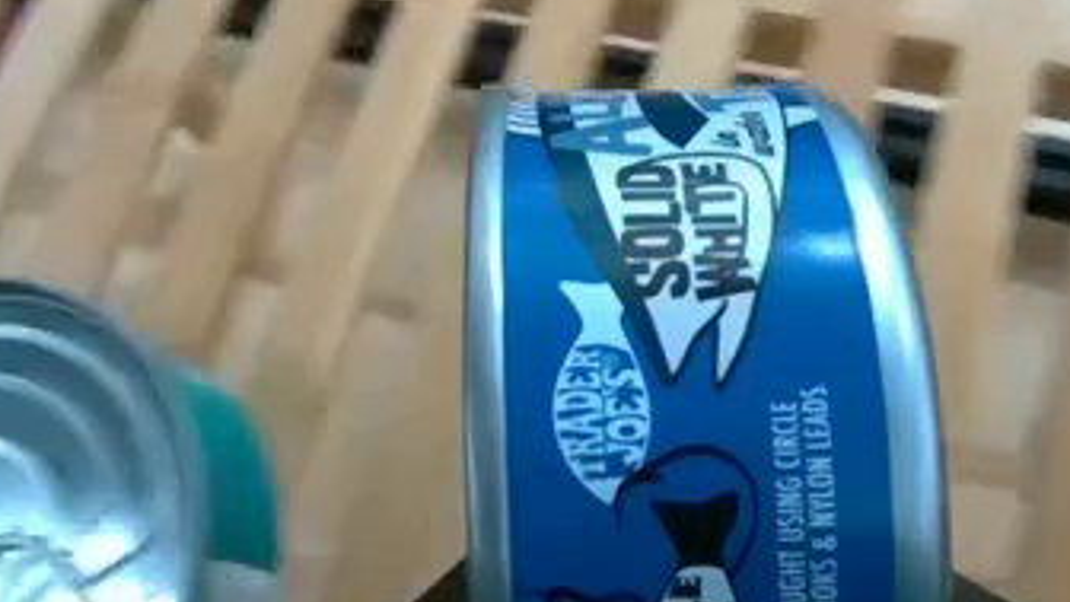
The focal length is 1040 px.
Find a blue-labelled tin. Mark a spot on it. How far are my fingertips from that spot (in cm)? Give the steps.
Where the fingertips would meet: pixel (704, 574), depth ≈ 10.9 cm
Blue-labelled tin: pixel (705, 441), depth ≈ 7.3 cm
Forward = object depth - fingertip depth = 7.3 - 10.9 = -3.6 cm
Right of the fingertips ≈ -0.3 cm
Down from the fingertips ≈ -1.5 cm
Total distance = sqrt(forward^2 + right^2 + down^2) = sqrt((-3.6)^2 + (-0.3)^2 + (-1.5)^2) = 3.9 cm
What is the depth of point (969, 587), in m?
0.089
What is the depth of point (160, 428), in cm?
15.4
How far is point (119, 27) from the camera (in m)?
0.221
